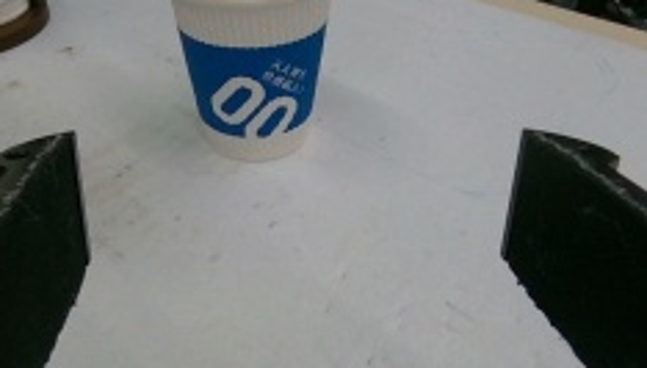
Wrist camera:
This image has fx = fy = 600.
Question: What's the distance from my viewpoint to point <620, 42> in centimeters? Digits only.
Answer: 42.2

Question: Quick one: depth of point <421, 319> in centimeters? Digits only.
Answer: 24.0

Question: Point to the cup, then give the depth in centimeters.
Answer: <252, 45>, 26.2 cm

